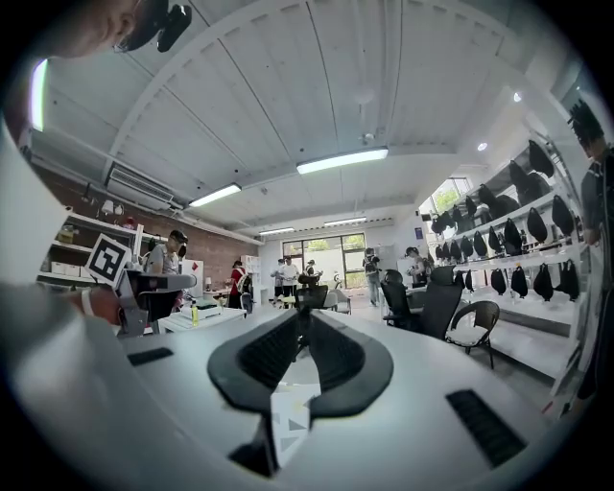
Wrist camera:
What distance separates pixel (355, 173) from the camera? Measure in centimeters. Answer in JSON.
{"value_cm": 242.9}
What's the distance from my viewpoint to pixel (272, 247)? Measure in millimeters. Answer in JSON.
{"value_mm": 5088}
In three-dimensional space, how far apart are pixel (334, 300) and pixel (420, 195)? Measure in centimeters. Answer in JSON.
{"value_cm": 327.9}
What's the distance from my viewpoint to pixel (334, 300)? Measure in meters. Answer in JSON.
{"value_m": 2.331}
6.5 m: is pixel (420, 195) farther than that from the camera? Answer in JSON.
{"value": false}
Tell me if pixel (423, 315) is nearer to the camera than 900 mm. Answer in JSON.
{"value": false}
